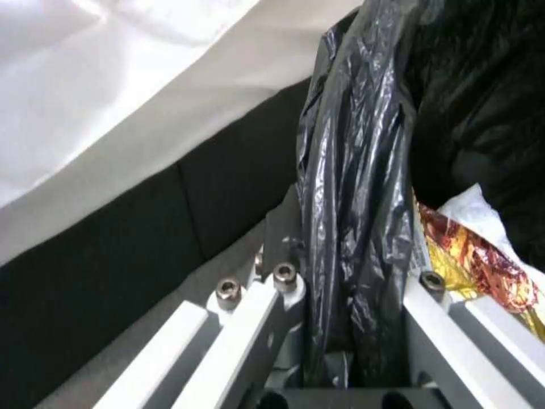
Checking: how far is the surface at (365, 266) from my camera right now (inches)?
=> 3.7 in.
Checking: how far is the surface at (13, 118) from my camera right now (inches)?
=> 4.3 in.
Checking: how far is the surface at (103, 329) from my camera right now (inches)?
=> 10.1 in.
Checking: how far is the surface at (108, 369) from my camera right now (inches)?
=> 10.4 in.
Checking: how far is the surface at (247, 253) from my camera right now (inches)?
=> 13.2 in.
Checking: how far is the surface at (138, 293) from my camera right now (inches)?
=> 10.6 in.
